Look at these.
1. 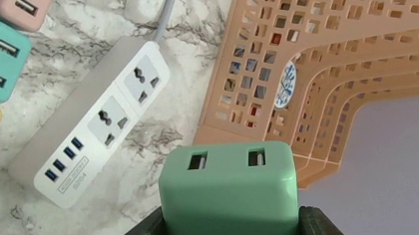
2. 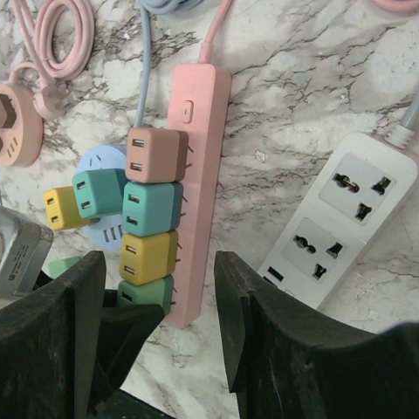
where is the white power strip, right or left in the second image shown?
Right
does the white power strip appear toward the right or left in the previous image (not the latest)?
Left
